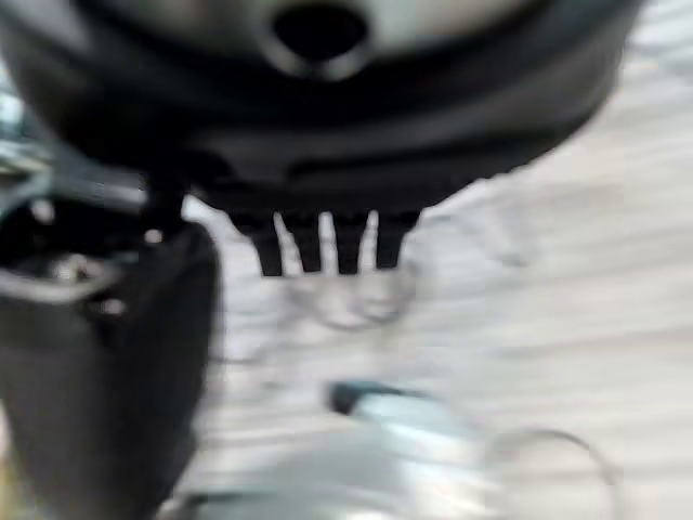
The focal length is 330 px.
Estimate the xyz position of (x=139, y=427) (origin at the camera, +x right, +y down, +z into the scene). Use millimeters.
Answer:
(-46, 34, 71)

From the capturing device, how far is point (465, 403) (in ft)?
1.661

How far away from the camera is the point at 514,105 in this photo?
0.156 feet

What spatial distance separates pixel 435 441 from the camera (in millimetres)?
302

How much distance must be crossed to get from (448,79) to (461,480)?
32.0 centimetres

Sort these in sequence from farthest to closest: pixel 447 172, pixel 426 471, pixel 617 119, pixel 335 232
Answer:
1. pixel 617 119
2. pixel 426 471
3. pixel 335 232
4. pixel 447 172

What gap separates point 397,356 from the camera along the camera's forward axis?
22.42 inches

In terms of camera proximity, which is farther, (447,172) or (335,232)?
(335,232)

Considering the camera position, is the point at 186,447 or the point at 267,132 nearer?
the point at 267,132

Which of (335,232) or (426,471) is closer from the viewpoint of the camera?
(335,232)

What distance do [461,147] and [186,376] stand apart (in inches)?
3.03

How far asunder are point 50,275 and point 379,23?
62 mm

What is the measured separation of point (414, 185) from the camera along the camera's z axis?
63mm

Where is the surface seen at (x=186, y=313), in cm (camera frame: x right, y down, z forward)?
(-3.6, 0.9, 7.2)

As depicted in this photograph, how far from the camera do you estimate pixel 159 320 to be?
0.066 metres

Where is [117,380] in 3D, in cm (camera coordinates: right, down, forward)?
(-4.4, 2.1, 6.1)

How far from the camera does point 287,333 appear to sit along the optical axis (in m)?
0.667

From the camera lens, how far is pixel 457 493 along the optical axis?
10.50 inches

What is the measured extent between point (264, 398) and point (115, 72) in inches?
26.90

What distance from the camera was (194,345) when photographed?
0.251ft

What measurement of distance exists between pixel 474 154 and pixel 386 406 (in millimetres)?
344

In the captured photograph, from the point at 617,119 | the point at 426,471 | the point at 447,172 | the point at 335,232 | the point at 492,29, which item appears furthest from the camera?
the point at 617,119

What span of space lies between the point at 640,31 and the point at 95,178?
0.795 meters
